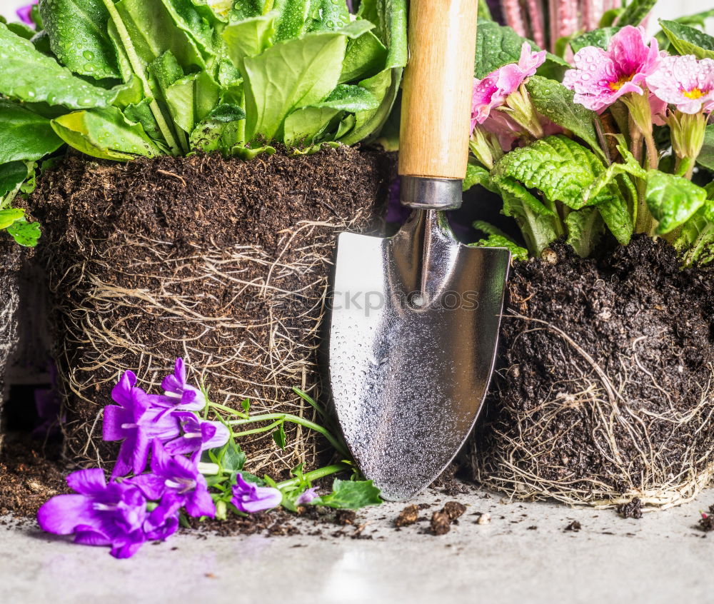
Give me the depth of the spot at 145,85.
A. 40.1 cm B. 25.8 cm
A. 40.1 cm
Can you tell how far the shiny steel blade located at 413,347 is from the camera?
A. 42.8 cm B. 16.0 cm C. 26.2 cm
A. 42.8 cm
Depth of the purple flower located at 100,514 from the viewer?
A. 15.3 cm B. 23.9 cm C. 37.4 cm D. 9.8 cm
C. 37.4 cm
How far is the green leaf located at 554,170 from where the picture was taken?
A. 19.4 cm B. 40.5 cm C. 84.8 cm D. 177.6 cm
B. 40.5 cm
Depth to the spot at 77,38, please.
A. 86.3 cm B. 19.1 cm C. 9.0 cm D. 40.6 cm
D. 40.6 cm
